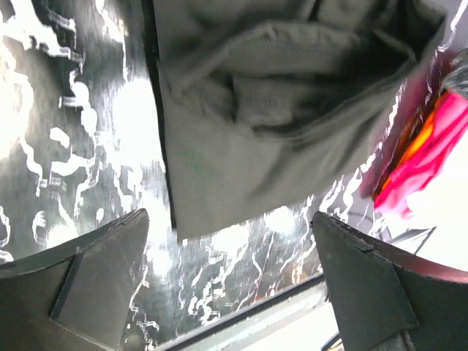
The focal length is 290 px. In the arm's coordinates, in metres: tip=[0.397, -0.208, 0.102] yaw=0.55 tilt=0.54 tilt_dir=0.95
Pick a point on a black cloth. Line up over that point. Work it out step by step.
Black cloth: pixel (278, 88)
Going straight down, the gripper lands at: (183, 150)
Error right in the picture ≈ 0.067 m
Error up in the picture ≈ 0.037 m
Picture right, in the arm's axes = (cos(yaw), sin(yaw)) = (cos(0.55), sin(0.55)) = (0.853, 0.523)
Picture up, in the arm's axes = (-sin(yaw), cos(yaw)) = (-0.523, 0.853)
Move = error right * picture right + error up * picture up = 0.067 * (0.853, 0.523) + 0.037 * (-0.523, 0.853) = (0.038, 0.067) m
Goal = tip + move = (0.397, -0.208) + (0.038, 0.067) = (0.435, -0.141) m
Distance to move = sqrt(0.038^2 + 0.067^2) = 0.077 m
Lined up before moving (within 0.02 m)? 0.077 >= 0.02, so no
